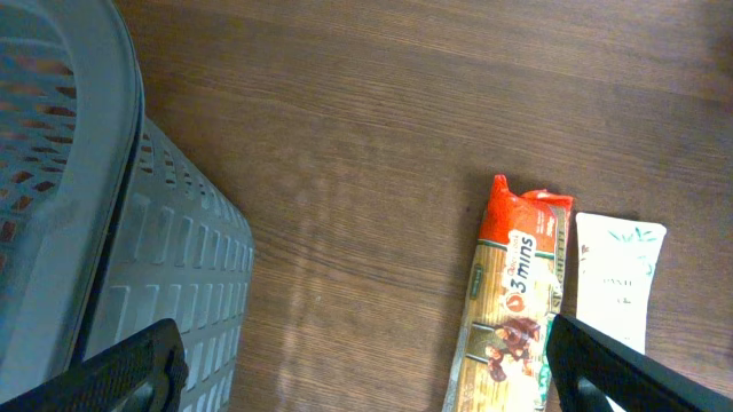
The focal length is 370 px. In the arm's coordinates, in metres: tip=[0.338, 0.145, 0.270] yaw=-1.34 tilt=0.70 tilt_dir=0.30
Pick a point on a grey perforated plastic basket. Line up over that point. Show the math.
Grey perforated plastic basket: pixel (120, 284)
Spot straight below the gripper: (382, 309)
Gap right in the image ≈ -0.098 m
Gap up in the image ≈ 0.015 m
Image right, in the arm's axes = (cos(yaw), sin(yaw)) = (cos(-1.34), sin(-1.34)) = (0.229, -0.973)
Image up, in the arm's axes = (-sin(yaw), cos(yaw)) = (0.973, 0.229)
Move = gap right × image right + gap up × image up = -0.098 × (0.229, -0.973) + 0.015 × (0.973, 0.229) = (-0.008, 0.099) m
Goal = tip + move = (0.338, 0.145) + (-0.008, 0.099) = (0.330, 0.244) m
Distance to move = √((-0.008)² + 0.099²) = 0.099 m
Lined up to begin with (within 0.02 m)? 0.099 ≥ 0.02, so no
